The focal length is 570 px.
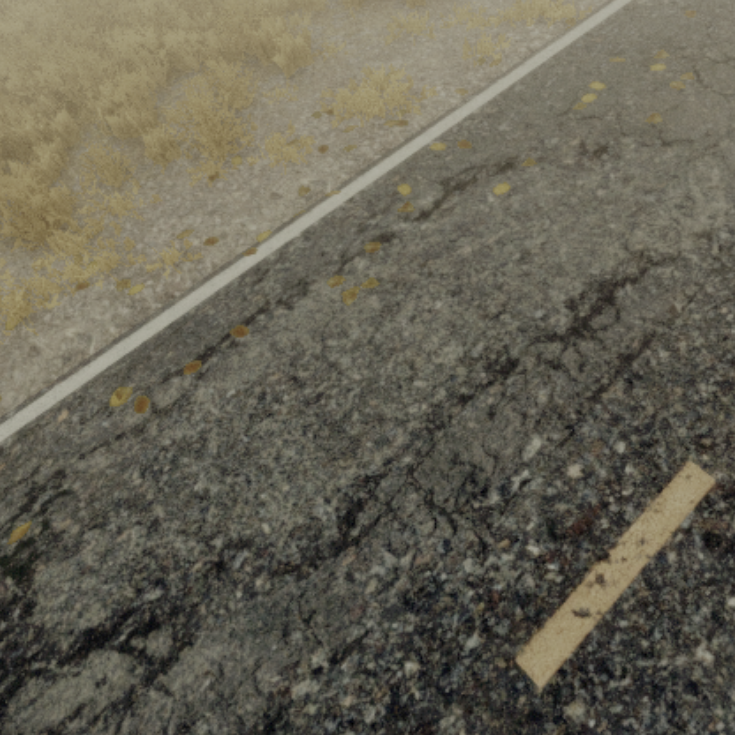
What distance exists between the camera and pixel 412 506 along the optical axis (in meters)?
3.44

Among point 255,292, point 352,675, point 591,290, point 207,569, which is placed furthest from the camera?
point 255,292

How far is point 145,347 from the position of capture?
15.2 ft

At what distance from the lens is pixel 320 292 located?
14.8 feet

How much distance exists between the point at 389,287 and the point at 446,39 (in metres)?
3.89

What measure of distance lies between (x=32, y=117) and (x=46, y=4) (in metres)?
3.40

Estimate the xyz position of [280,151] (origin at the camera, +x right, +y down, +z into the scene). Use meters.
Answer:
(-0.89, -2.27, 5.86)

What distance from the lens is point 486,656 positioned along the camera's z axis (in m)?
2.96

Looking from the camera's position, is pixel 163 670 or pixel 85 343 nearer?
pixel 163 670

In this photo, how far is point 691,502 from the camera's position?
3092 millimetres

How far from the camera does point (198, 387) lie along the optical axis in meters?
4.28

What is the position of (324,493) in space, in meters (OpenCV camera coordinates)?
(-0.25, 0.77, 3.61)

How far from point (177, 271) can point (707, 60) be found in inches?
211

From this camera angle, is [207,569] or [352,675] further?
[207,569]

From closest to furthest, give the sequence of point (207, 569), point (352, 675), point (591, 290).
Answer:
point (352, 675)
point (207, 569)
point (591, 290)

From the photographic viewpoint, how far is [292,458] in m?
3.79

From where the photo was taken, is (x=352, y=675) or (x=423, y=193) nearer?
(x=352, y=675)

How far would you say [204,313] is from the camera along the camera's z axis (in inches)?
185

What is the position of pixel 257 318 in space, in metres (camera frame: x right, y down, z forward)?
(-0.85, -0.40, 4.52)

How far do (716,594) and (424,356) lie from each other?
2187 mm

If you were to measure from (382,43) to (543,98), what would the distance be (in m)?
2.41

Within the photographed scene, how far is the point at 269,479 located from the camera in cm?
375

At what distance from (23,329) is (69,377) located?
990 mm
